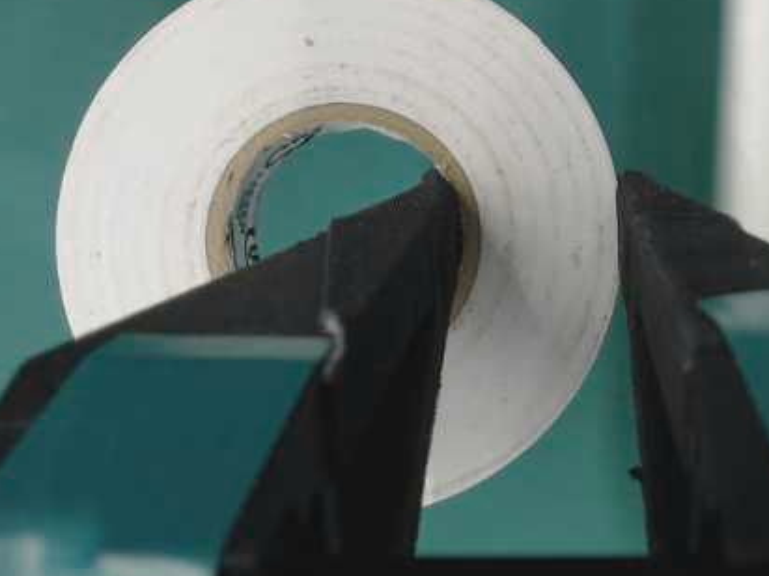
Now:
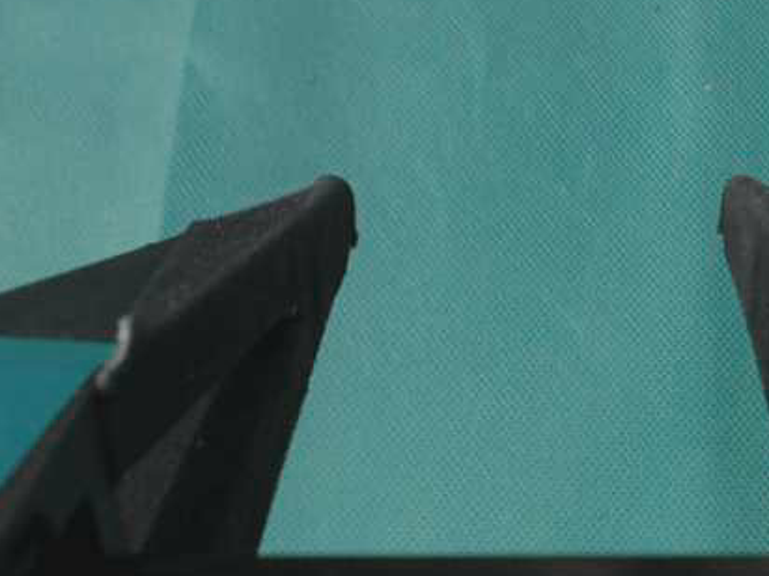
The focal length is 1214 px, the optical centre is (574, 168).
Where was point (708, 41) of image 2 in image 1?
hidden
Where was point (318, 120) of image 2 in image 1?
hidden
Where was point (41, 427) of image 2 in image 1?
on the gripper
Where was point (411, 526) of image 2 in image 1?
out of view
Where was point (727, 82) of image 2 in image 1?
hidden
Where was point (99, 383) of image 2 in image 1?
on the gripper
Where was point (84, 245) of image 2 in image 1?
out of view
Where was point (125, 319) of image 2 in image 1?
on the gripper
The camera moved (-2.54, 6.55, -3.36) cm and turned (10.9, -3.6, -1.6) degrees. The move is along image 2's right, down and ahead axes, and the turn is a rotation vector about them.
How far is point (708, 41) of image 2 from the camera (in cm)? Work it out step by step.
Match in image 1: hidden, so can't triangulate
Estimated depth: about 28.5 cm
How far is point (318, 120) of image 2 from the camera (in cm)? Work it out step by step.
Match in image 1: hidden, so can't triangulate
Estimated depth: about 27.4 cm
